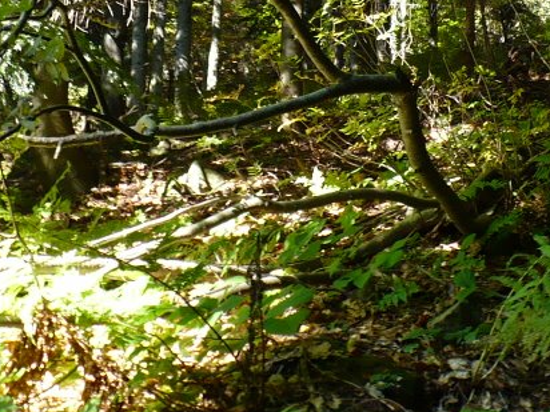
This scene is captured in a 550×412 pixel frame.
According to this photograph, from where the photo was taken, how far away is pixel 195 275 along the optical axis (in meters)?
4.00

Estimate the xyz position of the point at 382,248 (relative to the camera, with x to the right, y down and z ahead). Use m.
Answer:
(0.69, 0.27, 5.50)

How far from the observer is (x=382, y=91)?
4.40 meters

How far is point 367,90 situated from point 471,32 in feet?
11.2

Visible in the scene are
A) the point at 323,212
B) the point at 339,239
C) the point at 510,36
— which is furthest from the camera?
the point at 510,36

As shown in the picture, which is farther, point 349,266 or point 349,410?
point 349,266

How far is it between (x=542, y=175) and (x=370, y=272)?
159 cm

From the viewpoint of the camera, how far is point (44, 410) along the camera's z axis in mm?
4070

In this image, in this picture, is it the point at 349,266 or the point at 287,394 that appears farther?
the point at 349,266

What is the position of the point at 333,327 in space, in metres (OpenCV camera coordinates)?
(0.33, 0.67, 4.82)

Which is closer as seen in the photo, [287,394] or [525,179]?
[287,394]

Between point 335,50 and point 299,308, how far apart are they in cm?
519

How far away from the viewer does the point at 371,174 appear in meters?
7.06

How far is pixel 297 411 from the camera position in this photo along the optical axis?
11.3 feet

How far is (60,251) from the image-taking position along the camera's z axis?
4835 millimetres

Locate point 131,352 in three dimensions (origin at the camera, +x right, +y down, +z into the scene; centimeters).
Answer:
(-63, 65, 405)

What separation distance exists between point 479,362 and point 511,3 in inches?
127

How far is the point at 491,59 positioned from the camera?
7.62 meters

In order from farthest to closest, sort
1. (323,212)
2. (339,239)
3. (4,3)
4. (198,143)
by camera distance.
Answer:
(198,143) → (323,212) → (339,239) → (4,3)

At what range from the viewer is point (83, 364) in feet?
12.8

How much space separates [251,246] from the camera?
4655mm

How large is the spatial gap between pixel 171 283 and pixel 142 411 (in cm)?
65

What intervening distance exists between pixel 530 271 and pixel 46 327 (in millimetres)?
2276
